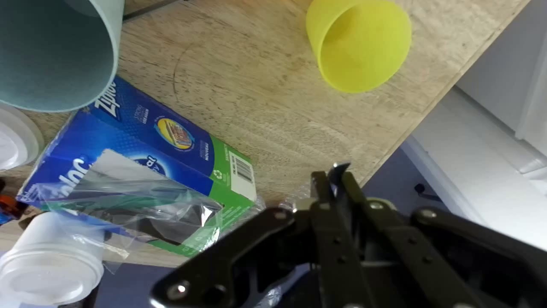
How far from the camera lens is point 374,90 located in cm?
37.1

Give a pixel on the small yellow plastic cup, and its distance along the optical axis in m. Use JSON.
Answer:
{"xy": [363, 47], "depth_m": 0.275}

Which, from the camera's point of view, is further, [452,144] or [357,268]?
[452,144]

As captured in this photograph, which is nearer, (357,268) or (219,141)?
(357,268)

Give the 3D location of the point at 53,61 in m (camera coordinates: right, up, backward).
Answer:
(-0.148, 0.063, -0.210)

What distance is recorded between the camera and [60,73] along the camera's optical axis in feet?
0.669

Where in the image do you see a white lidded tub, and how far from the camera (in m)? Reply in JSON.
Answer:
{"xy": [51, 265], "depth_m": 0.291}

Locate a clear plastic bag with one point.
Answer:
[141,196]

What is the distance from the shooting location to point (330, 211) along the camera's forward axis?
122 millimetres

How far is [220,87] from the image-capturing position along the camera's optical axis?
33.4 cm

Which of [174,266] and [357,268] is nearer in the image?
[357,268]

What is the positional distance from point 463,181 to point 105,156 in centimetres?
71.2

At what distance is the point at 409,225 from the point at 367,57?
7.49 inches

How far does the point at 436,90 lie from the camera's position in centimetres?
39.0

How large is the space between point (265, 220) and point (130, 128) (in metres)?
0.203

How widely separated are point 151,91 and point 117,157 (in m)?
0.086

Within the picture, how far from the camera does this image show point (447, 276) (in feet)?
0.260

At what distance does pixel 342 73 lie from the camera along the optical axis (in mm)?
274

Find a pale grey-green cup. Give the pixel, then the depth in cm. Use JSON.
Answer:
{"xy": [55, 55], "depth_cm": 21.4}

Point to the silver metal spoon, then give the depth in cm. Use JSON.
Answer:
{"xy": [337, 170], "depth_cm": 15.9}

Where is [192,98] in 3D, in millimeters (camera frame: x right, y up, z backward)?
(-90, 62, -337)

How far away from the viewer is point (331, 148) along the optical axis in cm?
42.0
